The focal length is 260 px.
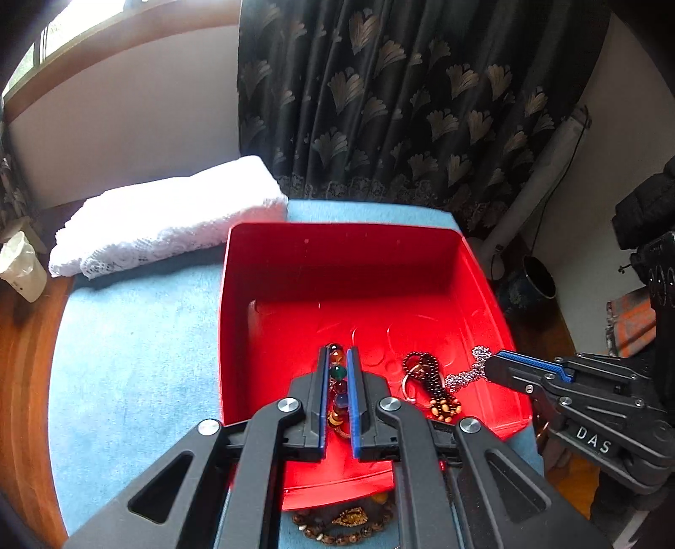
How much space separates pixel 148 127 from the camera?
2.057ft

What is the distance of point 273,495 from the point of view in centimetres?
4.5

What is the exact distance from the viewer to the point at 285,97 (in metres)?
0.563

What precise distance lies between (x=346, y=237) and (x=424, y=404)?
0.611 ft

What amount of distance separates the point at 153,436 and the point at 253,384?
11.3cm

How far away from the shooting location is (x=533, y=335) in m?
0.954

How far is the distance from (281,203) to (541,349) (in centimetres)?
127.3

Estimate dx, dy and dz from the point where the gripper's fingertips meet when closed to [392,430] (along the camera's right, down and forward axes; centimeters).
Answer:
(1.8, 1.1, -5.9)

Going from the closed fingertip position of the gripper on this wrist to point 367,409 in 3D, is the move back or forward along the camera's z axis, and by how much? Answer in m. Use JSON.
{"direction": "back", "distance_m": 0.050}

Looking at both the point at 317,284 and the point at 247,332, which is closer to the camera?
the point at 247,332

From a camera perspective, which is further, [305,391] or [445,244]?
[445,244]

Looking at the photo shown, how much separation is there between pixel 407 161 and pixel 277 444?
1031 mm

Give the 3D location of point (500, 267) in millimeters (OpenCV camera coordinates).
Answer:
(798, -94, 1091)

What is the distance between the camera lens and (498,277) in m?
1.077

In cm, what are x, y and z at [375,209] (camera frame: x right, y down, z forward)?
(5.6, -11.6, 37.1)

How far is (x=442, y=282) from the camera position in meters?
0.311

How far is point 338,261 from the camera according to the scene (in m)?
0.290

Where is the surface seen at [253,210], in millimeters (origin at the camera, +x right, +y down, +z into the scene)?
(-92, -83, 263)

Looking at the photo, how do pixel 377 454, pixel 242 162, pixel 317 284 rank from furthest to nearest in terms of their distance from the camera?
1. pixel 242 162
2. pixel 317 284
3. pixel 377 454

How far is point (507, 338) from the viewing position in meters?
0.209

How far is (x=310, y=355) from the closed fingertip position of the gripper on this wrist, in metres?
0.111

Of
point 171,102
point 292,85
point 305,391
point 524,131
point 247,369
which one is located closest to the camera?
point 305,391

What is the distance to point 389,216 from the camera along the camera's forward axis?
14.42 inches

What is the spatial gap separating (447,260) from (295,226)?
0.620 ft

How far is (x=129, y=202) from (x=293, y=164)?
61.0 centimetres

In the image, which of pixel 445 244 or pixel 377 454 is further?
pixel 445 244

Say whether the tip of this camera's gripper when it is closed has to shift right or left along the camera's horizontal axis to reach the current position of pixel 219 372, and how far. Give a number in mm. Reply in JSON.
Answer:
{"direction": "left", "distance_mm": 74}
